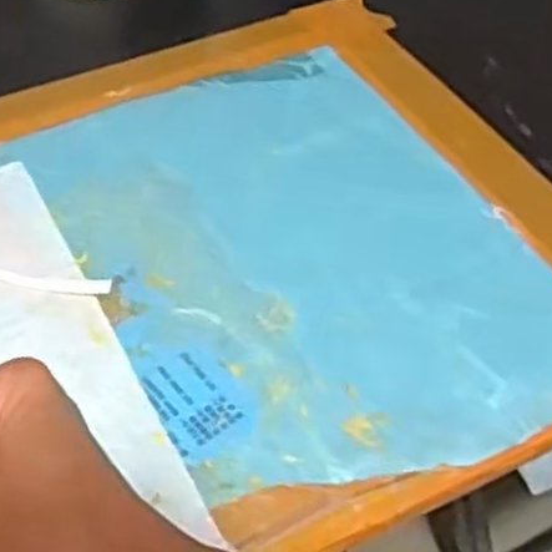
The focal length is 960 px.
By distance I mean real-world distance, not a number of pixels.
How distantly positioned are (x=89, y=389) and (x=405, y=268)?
0.17 meters

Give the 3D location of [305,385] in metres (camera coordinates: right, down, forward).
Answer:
(0.013, 0.049, 0.446)

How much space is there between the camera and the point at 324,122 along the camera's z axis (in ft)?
1.82

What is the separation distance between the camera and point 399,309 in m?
0.48

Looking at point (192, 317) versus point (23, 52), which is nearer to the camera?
point (192, 317)

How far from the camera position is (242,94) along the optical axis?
57.0 centimetres

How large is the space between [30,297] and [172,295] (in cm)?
6.9

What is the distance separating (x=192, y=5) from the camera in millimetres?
631

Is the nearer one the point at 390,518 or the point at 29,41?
the point at 390,518

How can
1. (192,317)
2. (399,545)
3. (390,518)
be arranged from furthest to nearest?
1. (399,545)
2. (192,317)
3. (390,518)

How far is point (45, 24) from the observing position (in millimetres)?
607

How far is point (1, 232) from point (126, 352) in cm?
10.0

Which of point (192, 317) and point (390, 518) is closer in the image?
point (390, 518)

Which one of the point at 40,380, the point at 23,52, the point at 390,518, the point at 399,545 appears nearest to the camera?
the point at 40,380

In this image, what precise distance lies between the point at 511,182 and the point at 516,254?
5.9 cm

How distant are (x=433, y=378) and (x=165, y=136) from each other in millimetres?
202

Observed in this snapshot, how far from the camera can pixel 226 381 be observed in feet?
1.45

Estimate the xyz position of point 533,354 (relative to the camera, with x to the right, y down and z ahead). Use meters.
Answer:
(0.117, 0.035, 0.470)

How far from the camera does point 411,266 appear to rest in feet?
1.63

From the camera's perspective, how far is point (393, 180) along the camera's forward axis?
527 millimetres

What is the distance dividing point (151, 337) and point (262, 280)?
0.07 meters

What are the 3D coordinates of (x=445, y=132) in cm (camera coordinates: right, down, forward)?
(9.7, -8.4, 57.4)

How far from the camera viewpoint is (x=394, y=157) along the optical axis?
53.8 cm
